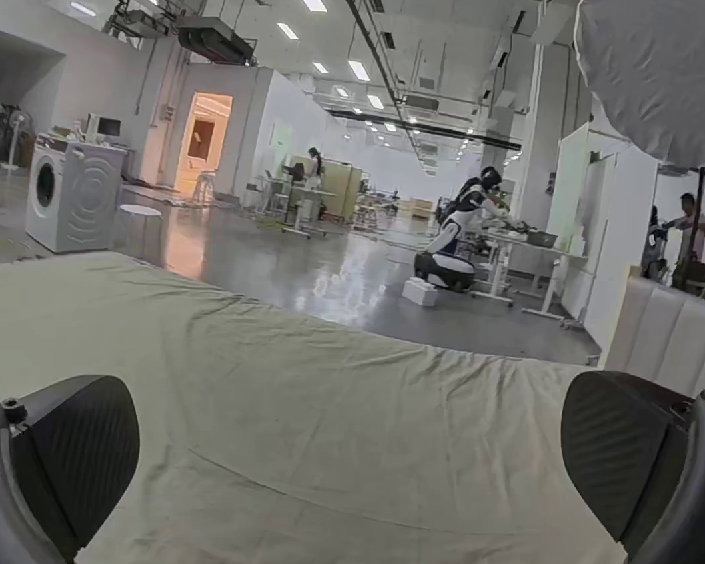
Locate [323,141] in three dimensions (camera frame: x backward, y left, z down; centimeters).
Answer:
(-761.8, 62.4, -297.4)

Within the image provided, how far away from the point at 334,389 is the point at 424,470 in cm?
30.0

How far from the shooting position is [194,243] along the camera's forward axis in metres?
4.134

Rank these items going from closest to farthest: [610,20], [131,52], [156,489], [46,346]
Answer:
1. [156,489]
2. [46,346]
3. [610,20]
4. [131,52]

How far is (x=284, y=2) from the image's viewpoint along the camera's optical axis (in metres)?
6.323

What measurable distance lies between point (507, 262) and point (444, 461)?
4.540m

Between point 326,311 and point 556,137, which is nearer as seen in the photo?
point 326,311

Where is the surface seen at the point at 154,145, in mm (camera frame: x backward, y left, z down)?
(-6916, 4227, -2719)

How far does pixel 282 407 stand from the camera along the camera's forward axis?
0.749m

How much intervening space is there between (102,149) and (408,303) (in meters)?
2.950

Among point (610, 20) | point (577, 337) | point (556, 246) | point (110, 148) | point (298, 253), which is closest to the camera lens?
point (610, 20)

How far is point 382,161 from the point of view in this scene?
294.88 inches

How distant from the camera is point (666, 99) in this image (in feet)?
2.882

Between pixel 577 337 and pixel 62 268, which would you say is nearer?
pixel 62 268

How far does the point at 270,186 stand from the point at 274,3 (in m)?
4.108

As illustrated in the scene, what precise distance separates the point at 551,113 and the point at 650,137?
5257 millimetres

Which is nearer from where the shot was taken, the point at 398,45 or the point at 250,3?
the point at 250,3

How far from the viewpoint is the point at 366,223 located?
7382 mm

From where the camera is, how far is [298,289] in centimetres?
334.9

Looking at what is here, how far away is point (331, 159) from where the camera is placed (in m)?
7.581

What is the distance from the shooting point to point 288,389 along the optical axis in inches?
32.33

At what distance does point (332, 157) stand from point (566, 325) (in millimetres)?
5864

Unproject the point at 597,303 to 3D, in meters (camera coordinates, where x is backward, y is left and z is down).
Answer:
(-3.033, -2.225, 0.299)
